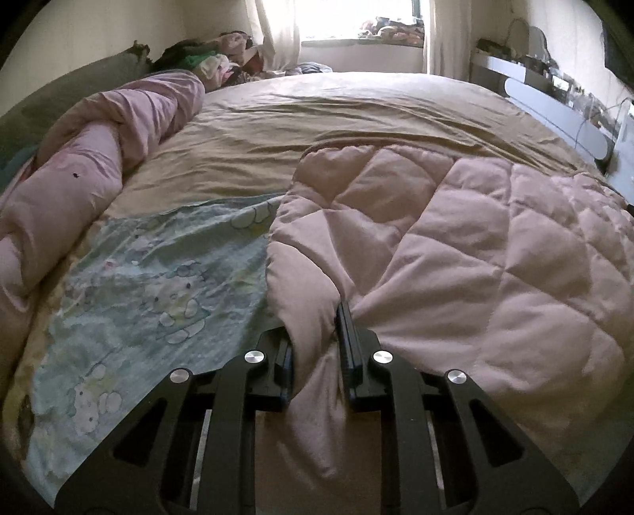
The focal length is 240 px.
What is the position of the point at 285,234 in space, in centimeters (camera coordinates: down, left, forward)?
(-1.1, 1.9, 15.1)

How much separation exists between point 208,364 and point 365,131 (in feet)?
1.579

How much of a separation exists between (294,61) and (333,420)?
2381 millimetres

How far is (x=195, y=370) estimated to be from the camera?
18.7 centimetres

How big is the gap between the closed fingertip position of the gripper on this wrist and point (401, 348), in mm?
49

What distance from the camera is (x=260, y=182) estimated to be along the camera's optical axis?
1.166ft

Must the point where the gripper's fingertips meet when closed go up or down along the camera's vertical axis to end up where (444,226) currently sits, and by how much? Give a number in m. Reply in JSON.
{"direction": "up", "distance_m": 0.051}

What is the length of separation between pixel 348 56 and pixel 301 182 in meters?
2.436

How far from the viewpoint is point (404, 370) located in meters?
0.066

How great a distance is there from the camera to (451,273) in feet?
0.396

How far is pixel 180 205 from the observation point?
13.92 inches

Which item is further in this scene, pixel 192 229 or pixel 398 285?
pixel 192 229

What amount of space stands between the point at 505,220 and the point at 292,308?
15.4 cm

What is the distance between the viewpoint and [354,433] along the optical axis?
0.078 meters

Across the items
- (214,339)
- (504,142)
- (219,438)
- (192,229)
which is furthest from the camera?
(504,142)

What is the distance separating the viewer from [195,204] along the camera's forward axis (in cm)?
34.1

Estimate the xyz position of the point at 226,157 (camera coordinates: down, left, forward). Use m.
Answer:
(-0.191, 0.182, 0.442)

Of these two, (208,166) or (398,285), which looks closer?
(398,285)

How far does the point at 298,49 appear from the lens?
5.261 feet

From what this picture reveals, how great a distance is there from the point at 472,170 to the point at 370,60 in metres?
2.447

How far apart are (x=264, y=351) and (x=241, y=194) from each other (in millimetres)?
302

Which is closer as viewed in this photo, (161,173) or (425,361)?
(425,361)

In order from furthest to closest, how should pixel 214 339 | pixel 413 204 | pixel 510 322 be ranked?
pixel 214 339, pixel 413 204, pixel 510 322

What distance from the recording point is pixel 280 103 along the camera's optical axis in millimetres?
672

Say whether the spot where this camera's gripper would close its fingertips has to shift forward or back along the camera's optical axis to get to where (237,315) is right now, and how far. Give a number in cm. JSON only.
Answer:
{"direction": "forward", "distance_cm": 9.0}

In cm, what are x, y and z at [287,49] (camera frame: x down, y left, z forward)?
(-177.3, 25.7, 158.1)

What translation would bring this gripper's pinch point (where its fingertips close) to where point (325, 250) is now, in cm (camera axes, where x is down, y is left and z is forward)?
(-3.6, -0.5, 1.3)
